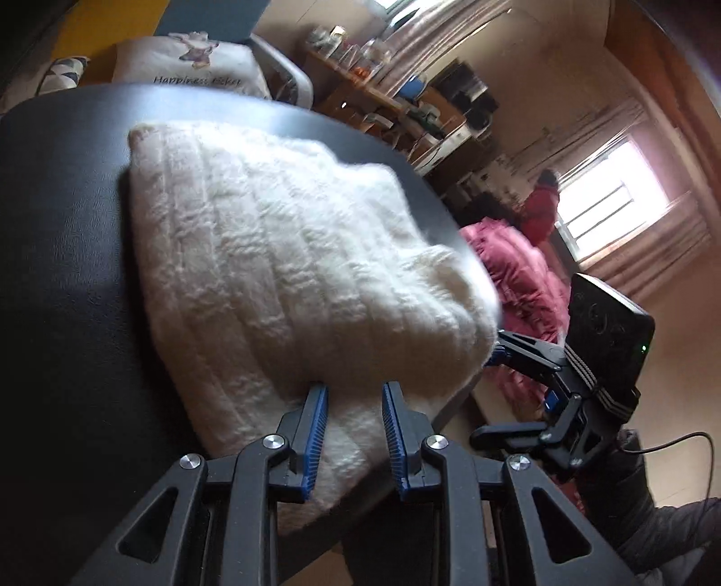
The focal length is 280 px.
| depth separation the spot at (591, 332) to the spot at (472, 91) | 60.3 in |
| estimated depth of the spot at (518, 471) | 2.4 in |
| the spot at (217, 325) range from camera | 4.3 in |
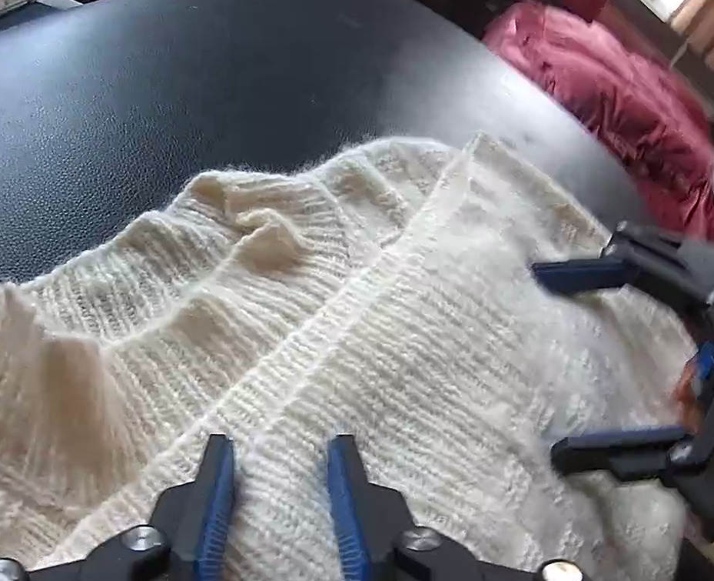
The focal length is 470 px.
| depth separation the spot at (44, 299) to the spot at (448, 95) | 9.9 in |
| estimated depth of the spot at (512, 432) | 5.8 in |
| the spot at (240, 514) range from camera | 3.9 in |
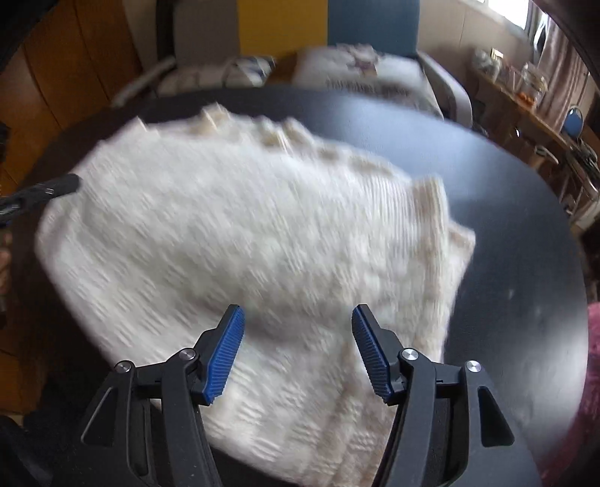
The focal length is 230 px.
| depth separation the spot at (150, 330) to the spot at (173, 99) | 8.9 in |
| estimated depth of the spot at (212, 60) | 27.2 in |
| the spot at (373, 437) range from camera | 3.7 in |
